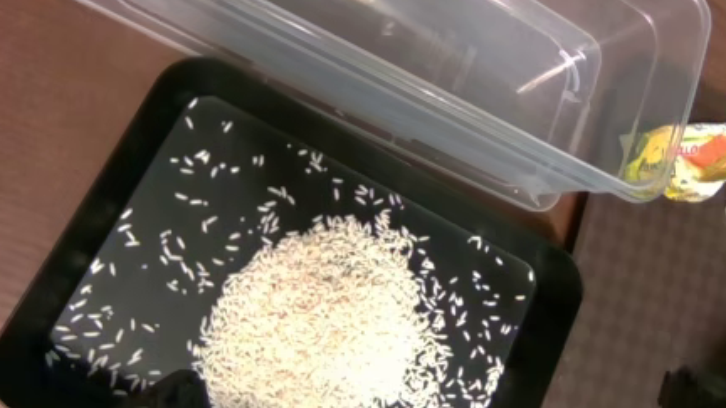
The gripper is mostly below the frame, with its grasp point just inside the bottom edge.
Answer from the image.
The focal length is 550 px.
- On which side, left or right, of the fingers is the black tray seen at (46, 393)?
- Left.
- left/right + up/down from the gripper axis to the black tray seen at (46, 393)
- Left 7.5 in; down 5.1 in.
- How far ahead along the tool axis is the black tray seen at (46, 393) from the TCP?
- 5.0 in.
